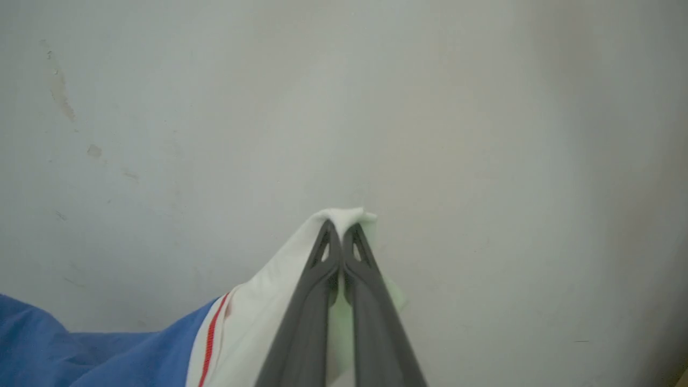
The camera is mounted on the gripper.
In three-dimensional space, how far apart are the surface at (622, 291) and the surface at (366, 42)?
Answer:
About 23.2in.
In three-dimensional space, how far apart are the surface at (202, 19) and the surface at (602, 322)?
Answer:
About 30.8in.
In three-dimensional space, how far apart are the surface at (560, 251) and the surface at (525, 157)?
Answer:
About 6.6in.
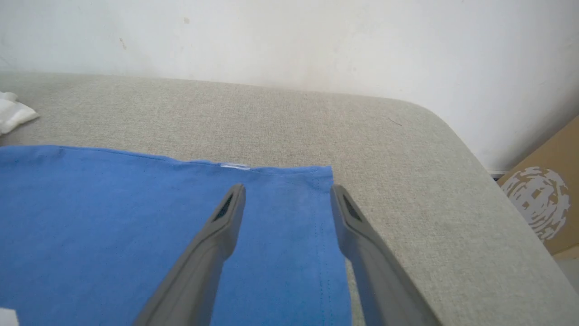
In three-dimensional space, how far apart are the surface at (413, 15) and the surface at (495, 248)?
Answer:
About 15.3in.
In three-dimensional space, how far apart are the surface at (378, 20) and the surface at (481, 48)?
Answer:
About 9.0in.
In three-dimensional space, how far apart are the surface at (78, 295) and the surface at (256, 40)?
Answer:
About 16.5in.
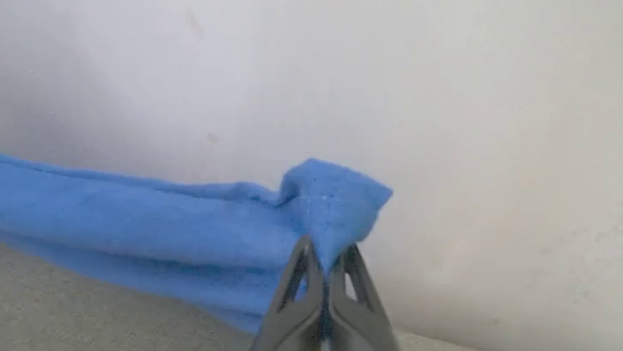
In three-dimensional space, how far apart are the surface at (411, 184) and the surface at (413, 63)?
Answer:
About 3.6in.
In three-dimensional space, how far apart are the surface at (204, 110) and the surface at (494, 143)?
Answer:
About 7.8in.
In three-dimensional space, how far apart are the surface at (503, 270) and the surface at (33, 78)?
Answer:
About 15.6in.
